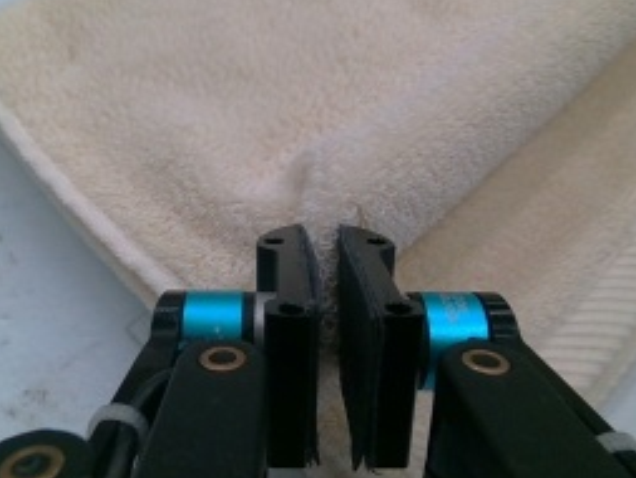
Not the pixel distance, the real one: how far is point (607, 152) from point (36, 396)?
about 177 millimeters
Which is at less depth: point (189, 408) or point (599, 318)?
point (189, 408)
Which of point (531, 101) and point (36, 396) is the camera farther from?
point (531, 101)
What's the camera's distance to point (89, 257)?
about 151 millimeters
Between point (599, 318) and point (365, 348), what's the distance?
about 73 millimeters
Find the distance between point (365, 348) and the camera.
about 83 millimeters
